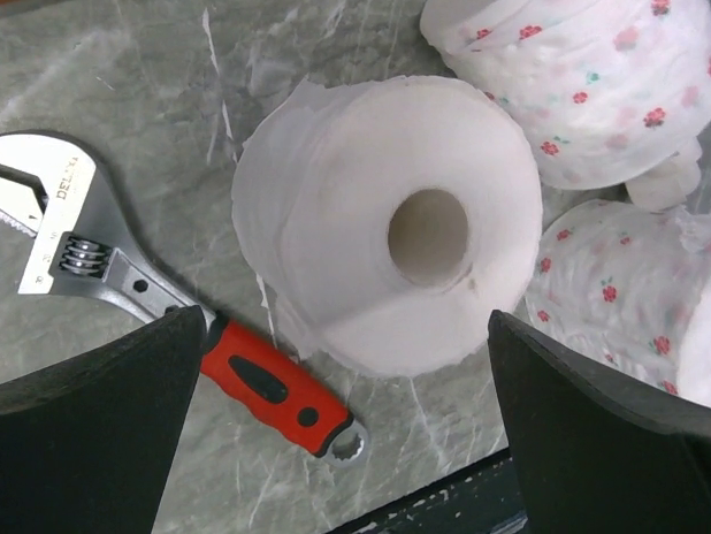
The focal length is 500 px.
Q: relative to the red-handled wrench at (35, 182), is the orange handle at (292, 404) left or right in the picture?
a: left
b: right
A: b: right
Q: Of the two objects the printed roll at (597, 56) and the plain white roll at (388, 195), which is at the greater distance from the gripper's fingertips?
a: the printed roll
b: the plain white roll
A: a: the printed roll
Q: does moving the orange handle at (292, 404) to the plain white roll at (388, 195) mean bringing it closer to the camera or farther from the camera?
a: farther
b: closer
A: b: closer
